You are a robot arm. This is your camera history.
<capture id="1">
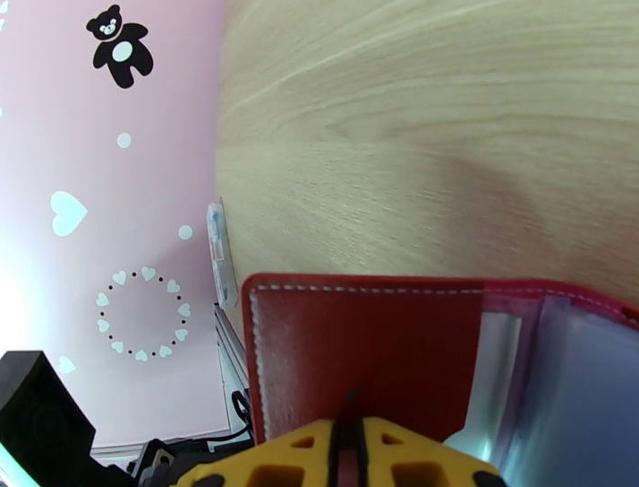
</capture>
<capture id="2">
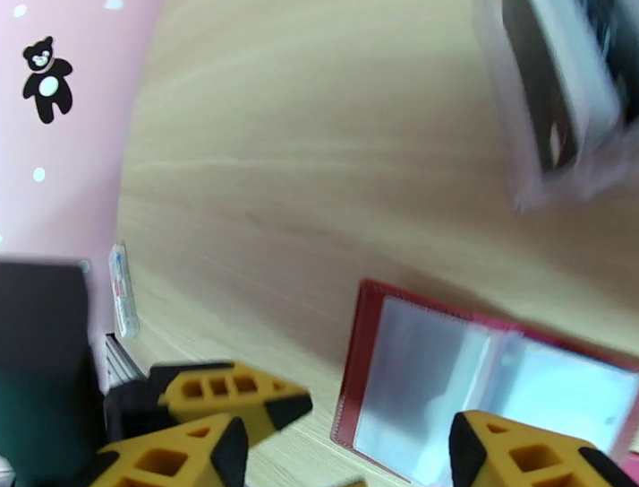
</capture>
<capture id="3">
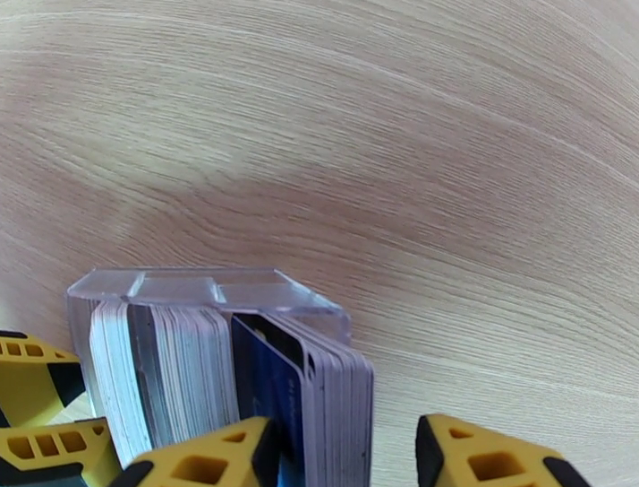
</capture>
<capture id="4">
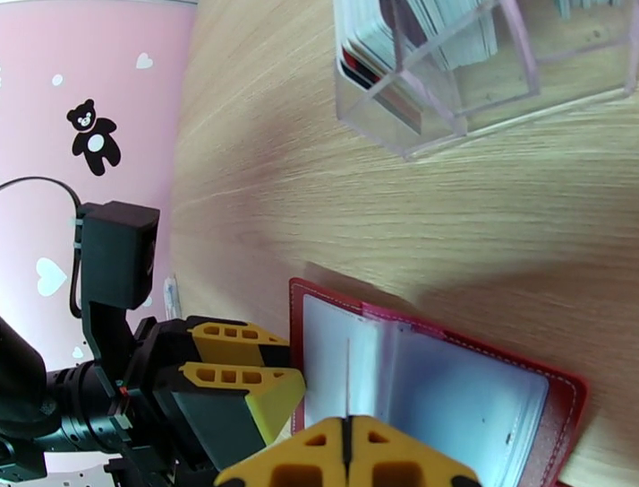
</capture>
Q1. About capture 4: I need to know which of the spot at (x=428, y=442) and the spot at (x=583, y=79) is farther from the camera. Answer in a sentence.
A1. Comparing the spot at (x=428, y=442) with the spot at (x=583, y=79), the object at greater depth is the spot at (x=428, y=442).

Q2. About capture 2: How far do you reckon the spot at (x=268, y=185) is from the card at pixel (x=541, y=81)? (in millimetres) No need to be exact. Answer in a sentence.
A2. The distance of the spot at (x=268, y=185) from the card at pixel (x=541, y=81) is about 190 mm.

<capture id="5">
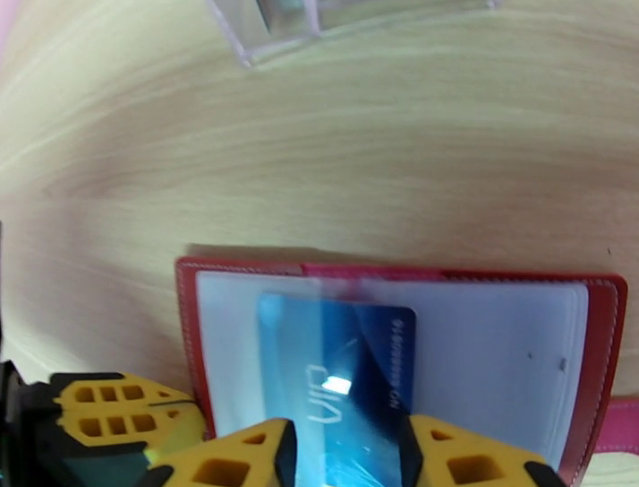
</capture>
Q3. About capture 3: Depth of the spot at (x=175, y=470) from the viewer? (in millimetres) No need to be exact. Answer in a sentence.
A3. The range from the camera to the spot at (x=175, y=470) is 62 mm.

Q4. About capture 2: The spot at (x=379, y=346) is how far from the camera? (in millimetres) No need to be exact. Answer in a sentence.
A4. The spot at (x=379, y=346) has a depth from the camera of 189 mm.

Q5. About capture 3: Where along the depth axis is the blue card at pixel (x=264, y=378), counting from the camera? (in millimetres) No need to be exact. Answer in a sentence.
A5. The scene depth at the blue card at pixel (x=264, y=378) is 93 mm.

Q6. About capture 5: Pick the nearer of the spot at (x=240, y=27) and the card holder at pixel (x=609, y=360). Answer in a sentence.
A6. Of the spot at (x=240, y=27) and the card holder at pixel (x=609, y=360), the one in front from the camera's view is the card holder at pixel (x=609, y=360).

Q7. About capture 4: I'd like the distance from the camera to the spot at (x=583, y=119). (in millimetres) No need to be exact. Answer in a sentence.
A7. The spot at (x=583, y=119) appears at a camera distance of 82 mm.

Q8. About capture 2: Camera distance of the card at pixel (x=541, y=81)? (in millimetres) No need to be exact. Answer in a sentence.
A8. As far as I can tell, the card at pixel (x=541, y=81) is 109 mm from the camera.

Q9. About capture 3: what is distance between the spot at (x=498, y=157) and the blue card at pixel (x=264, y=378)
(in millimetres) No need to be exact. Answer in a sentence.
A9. From the spot at (x=498, y=157) to the blue card at pixel (x=264, y=378) it is 136 mm.

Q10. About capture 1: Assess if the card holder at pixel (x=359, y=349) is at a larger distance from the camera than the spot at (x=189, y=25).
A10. Nope

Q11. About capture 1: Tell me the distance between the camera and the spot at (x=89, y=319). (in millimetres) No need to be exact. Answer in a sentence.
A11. The camera sees the spot at (x=89, y=319) at a depth of 522 mm.

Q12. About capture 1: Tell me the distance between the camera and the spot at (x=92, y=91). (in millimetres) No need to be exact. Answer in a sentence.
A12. The picture puts the spot at (x=92, y=91) at a depth of 441 mm.

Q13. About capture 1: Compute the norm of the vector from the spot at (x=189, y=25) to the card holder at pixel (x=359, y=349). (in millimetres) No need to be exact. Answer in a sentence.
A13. The distance separating the spot at (x=189, y=25) and the card holder at pixel (x=359, y=349) is roughly 556 mm.

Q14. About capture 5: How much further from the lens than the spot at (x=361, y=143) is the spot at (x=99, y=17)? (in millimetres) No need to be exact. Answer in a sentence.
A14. The distance from the camera to the spot at (x=99, y=17) minus the distance to the spot at (x=361, y=143) comes out to 69 mm.

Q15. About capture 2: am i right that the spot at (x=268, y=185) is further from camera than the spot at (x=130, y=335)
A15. Nope

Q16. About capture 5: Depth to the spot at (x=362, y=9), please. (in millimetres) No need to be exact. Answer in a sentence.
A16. Seen from the camera, the spot at (x=362, y=9) lies at a depth of 110 mm.

